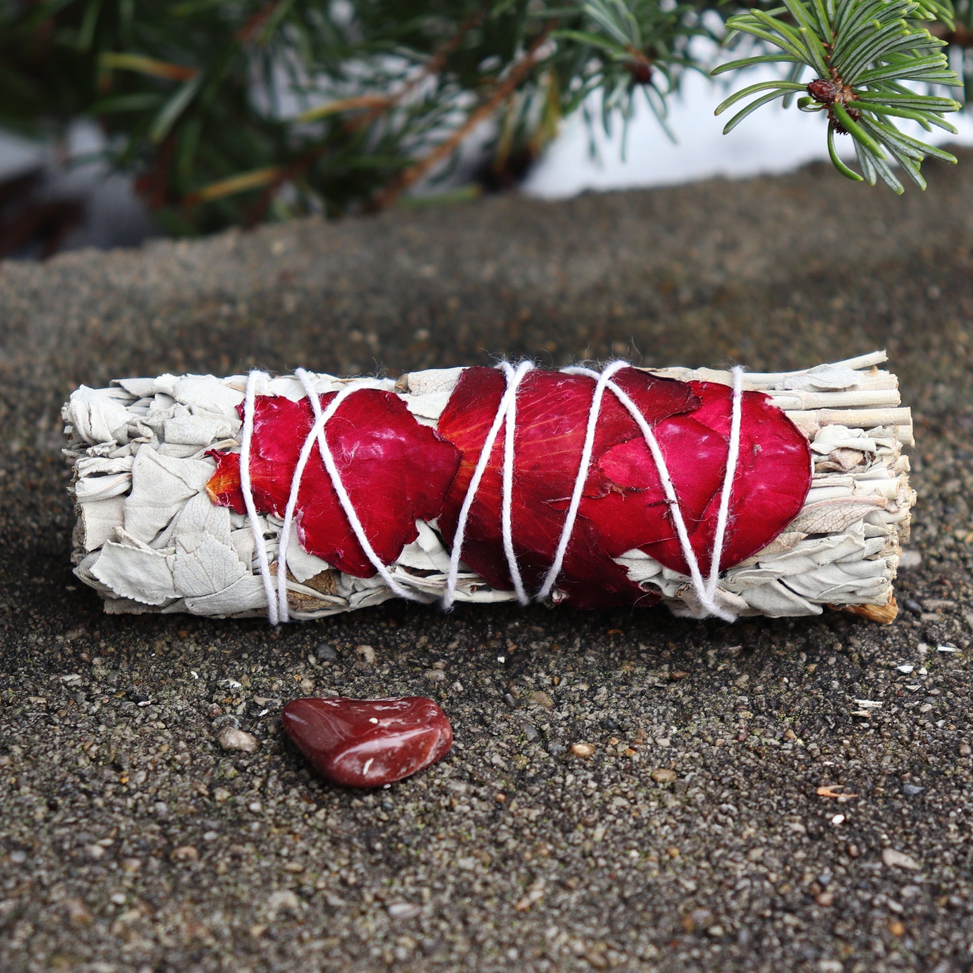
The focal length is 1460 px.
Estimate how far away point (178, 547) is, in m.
0.186
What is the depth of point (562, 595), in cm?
19.4
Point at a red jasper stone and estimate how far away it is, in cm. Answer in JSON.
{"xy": [369, 736], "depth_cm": 17.6}
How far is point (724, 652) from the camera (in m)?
0.199
